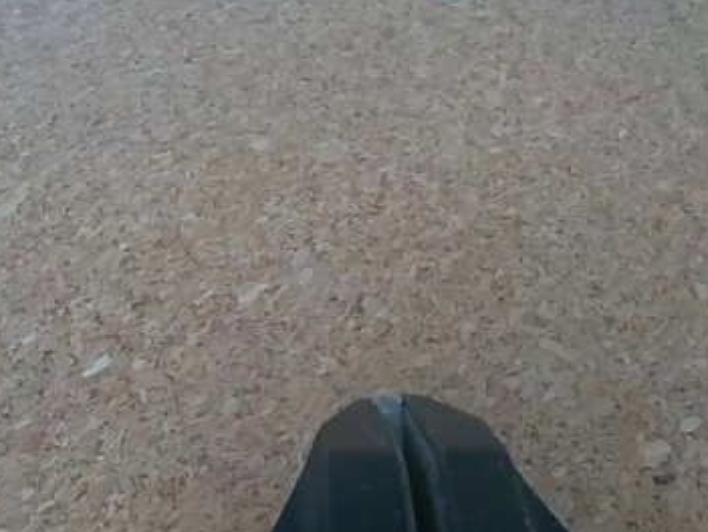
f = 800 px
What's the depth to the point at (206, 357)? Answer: about 4.5 inches
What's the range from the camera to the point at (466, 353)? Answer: about 4.5 inches
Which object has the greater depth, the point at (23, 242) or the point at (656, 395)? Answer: the point at (23, 242)
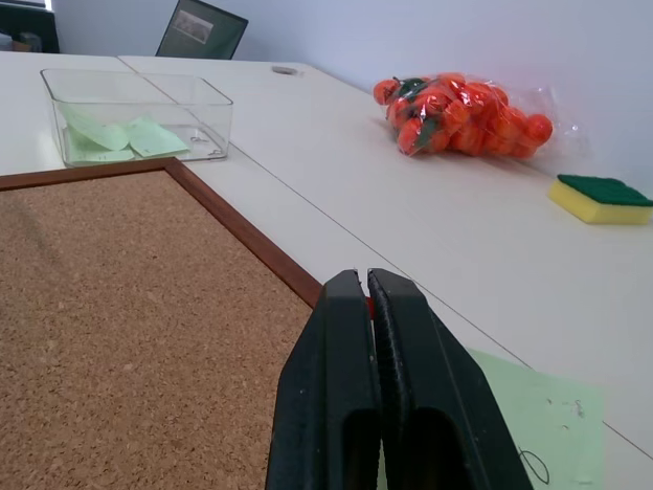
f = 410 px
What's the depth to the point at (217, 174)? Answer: about 15.2 inches
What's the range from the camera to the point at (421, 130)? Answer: about 19.9 inches
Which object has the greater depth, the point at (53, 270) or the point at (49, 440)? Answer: the point at (53, 270)
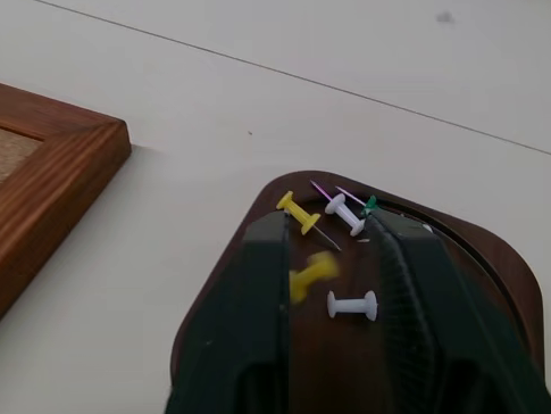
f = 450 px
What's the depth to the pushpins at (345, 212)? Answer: about 6.2 inches
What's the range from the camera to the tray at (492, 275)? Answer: about 5.9 inches
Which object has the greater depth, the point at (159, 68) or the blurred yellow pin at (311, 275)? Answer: the point at (159, 68)
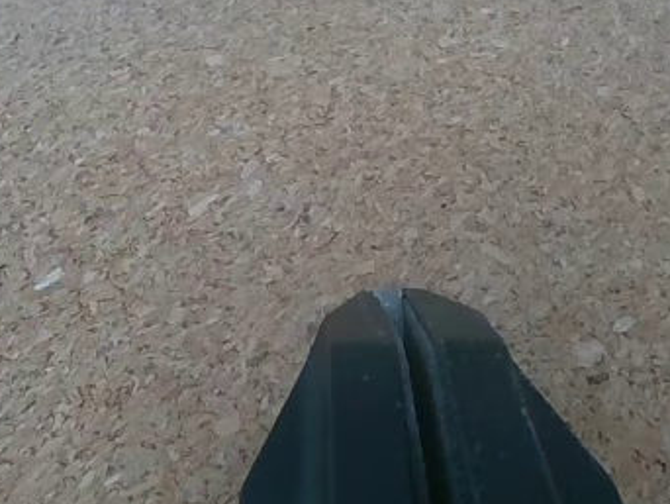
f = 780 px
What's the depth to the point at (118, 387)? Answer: about 4.1 inches
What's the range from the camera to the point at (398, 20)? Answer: about 5.9 inches
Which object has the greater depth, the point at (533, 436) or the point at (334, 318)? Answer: the point at (334, 318)
